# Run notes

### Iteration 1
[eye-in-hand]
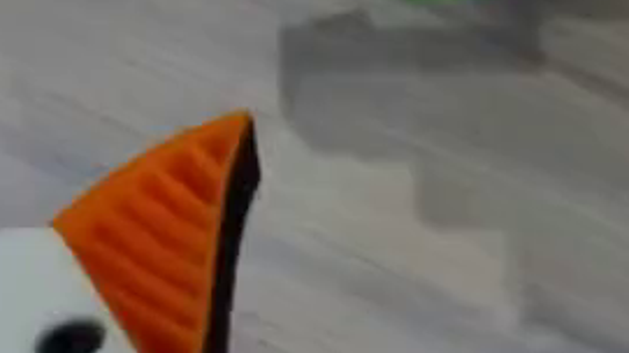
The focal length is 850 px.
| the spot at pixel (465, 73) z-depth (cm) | 28 |

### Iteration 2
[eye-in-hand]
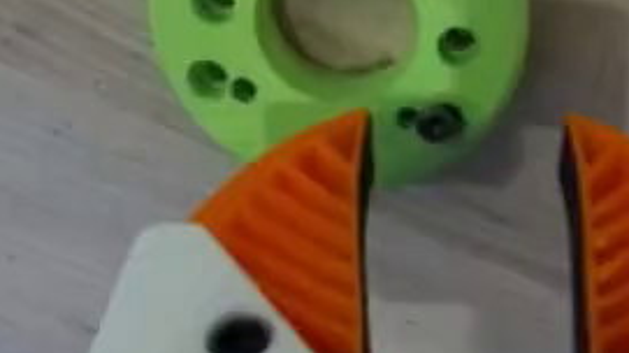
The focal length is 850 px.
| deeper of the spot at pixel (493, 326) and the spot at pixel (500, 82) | spot at pixel (493, 326) |
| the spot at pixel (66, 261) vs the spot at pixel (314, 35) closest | spot at pixel (314, 35) |
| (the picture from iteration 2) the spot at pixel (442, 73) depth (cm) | 20 |
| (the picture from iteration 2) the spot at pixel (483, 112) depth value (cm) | 20 |
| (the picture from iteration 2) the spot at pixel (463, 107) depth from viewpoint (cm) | 20 |
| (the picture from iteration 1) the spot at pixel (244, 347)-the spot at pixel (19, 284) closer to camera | spot at pixel (19, 284) |
